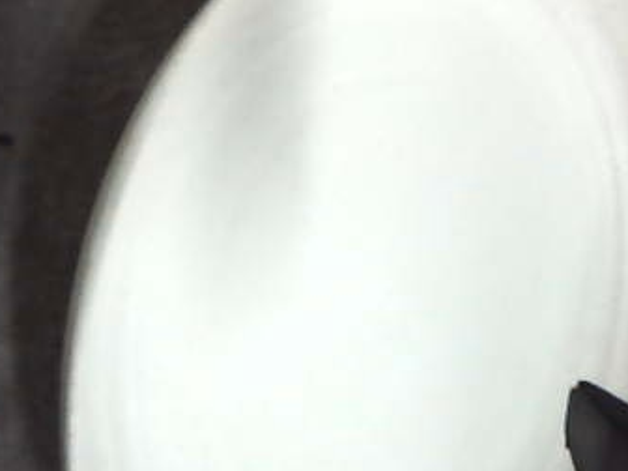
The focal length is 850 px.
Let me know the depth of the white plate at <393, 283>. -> 20.8cm
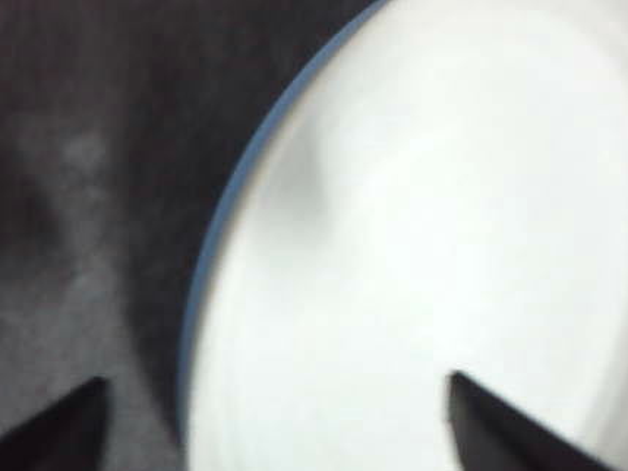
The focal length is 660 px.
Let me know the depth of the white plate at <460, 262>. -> 18.2cm
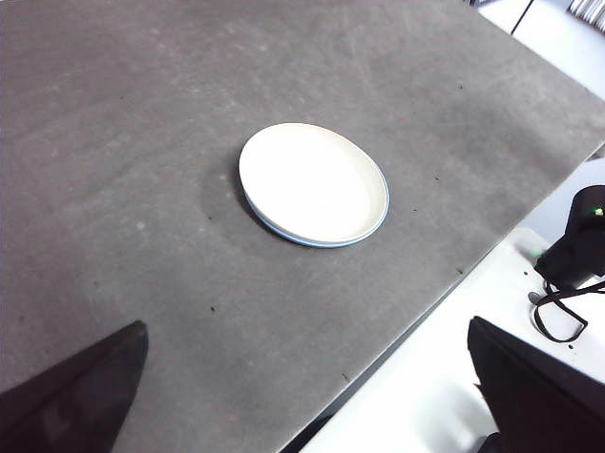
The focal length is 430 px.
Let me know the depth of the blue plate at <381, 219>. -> 55.5cm
